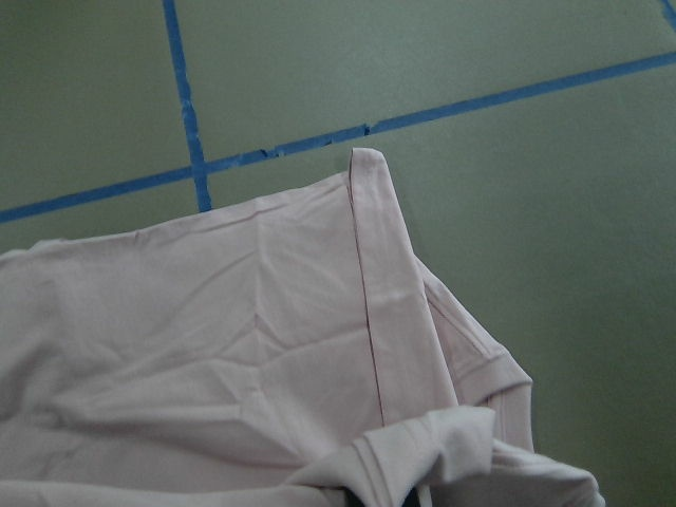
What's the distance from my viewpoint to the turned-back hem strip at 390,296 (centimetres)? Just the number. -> 31.2
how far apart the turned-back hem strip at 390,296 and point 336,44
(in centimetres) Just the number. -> 21.5
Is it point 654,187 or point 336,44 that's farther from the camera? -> point 336,44
